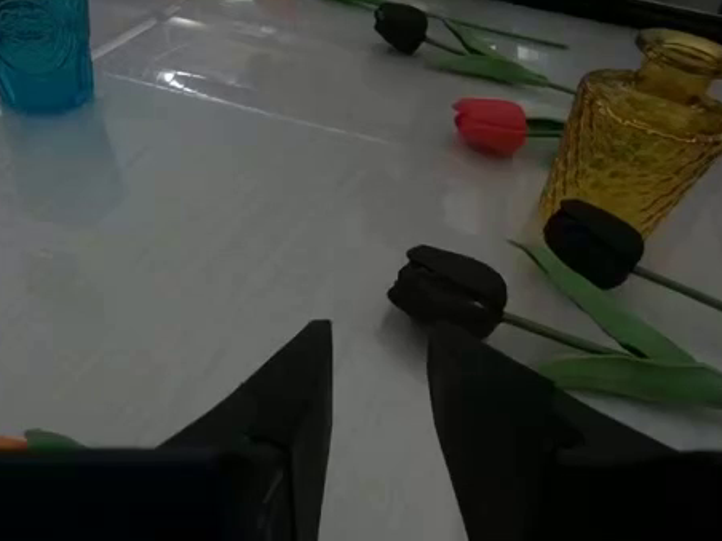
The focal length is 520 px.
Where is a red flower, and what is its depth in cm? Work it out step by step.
Pixel: (491, 125)
Opposite edges: (457, 127), (527, 127)
Size in the image = 527 − 457 = 70 px
True size ≈ 4.4 cm
Depth = focal length × true size ÷ size in the image = 520 × 4.4 ÷ 70 = 32.7 cm
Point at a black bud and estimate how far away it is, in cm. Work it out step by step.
Pixel: (595, 243)
Opposite edges: (553, 215), (633, 268)
Size in the image = √((633 − 553)² + (268 − 215)²) = 96 px
True size ≈ 4.2 cm
Depth = focal length × true size ÷ size in the image = 520 × 4.2 ÷ 96 = 22.8 cm
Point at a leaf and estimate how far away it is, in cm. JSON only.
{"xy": [682, 383], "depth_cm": 20.1}
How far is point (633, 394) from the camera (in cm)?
20.6
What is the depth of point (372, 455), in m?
0.18
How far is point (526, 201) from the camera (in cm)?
30.6
